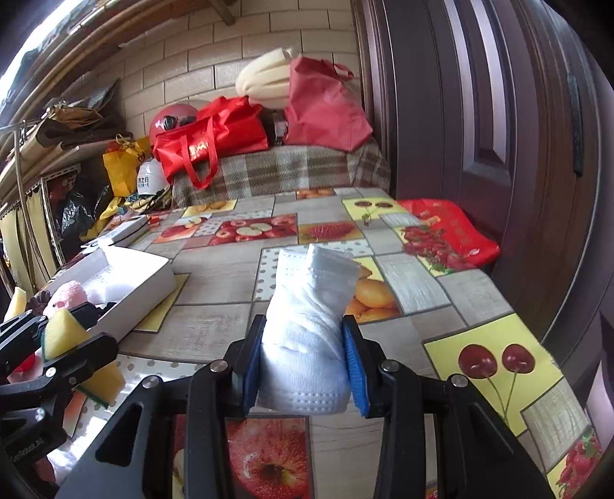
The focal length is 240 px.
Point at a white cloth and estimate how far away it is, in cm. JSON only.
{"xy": [303, 373], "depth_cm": 8.5}
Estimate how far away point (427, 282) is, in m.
0.248
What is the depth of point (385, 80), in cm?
59.1
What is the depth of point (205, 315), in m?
0.240
